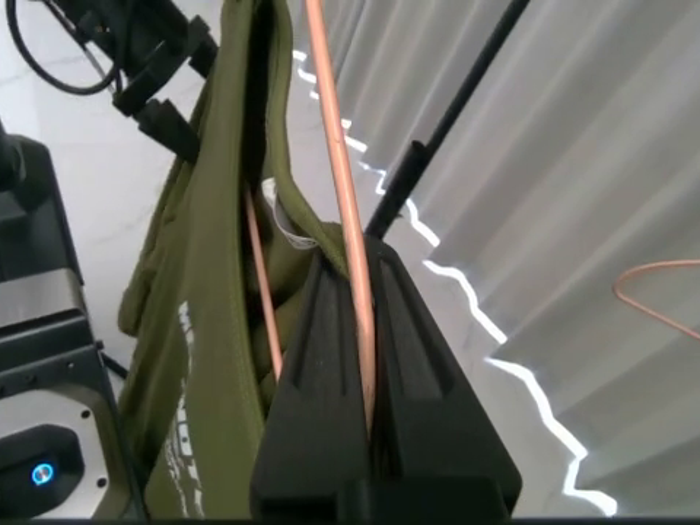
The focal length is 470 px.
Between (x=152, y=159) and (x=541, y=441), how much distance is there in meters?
1.526

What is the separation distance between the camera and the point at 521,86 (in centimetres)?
139.7

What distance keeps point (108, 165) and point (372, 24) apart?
1.118 m

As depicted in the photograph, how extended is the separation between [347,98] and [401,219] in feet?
1.992

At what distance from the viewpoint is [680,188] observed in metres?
1.103

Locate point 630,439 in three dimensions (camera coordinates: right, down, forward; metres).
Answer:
(0.727, 0.462, 1.282)

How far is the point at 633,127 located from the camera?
45.89 inches

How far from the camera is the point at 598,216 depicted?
1278 mm

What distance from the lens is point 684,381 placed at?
1162mm

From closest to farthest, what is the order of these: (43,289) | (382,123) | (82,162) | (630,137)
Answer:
(43,289), (630,137), (82,162), (382,123)

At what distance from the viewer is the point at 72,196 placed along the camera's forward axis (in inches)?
54.61

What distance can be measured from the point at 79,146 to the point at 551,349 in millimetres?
1644

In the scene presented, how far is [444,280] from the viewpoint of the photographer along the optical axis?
67.76 inches

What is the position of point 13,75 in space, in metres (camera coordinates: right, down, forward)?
(-1.237, -0.691, 1.635)

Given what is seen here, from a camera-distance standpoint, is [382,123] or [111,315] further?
[382,123]

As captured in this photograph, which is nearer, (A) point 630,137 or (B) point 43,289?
(B) point 43,289

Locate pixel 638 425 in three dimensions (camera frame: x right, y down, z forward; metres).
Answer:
(0.738, 0.419, 1.269)

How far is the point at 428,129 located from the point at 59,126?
1285 mm

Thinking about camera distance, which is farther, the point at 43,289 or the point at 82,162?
the point at 82,162

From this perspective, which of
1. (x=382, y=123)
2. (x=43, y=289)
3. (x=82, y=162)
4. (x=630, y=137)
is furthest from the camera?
(x=382, y=123)

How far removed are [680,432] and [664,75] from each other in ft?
2.705

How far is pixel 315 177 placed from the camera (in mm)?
1840

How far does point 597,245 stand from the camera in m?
1.295
